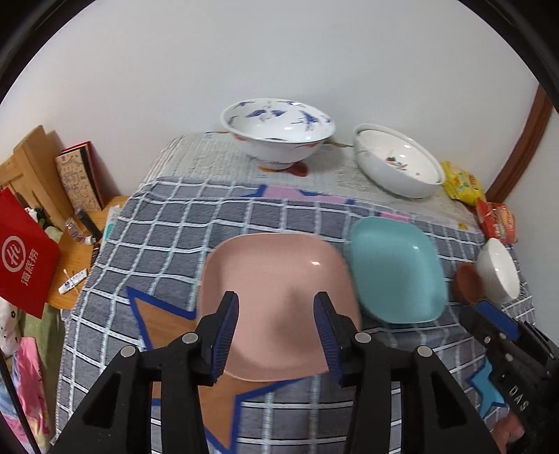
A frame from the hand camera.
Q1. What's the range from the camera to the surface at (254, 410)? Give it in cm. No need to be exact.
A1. 15 cm

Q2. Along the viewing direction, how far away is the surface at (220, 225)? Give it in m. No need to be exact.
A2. 0.25 m

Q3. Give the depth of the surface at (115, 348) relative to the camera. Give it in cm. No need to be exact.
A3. 15 cm

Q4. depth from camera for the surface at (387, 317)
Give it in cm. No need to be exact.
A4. 20 cm

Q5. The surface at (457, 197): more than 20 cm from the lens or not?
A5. yes

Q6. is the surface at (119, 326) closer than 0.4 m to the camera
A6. yes

